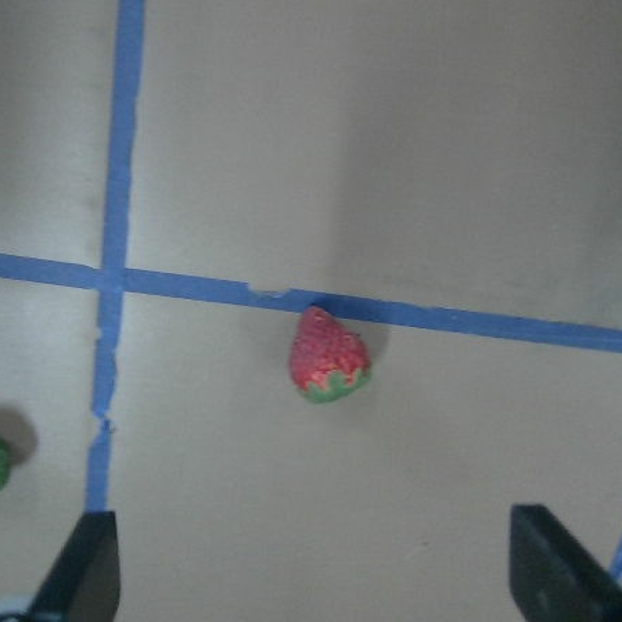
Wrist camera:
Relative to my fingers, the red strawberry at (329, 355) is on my right.
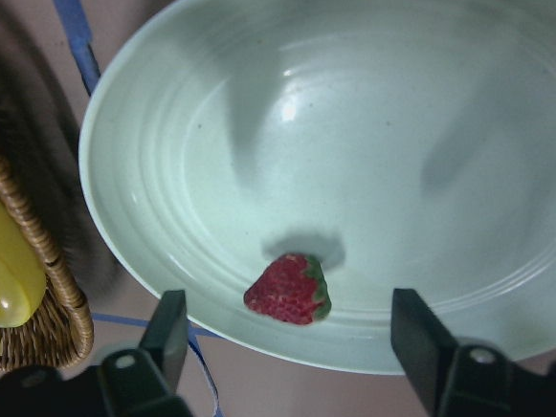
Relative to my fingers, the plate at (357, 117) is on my right.
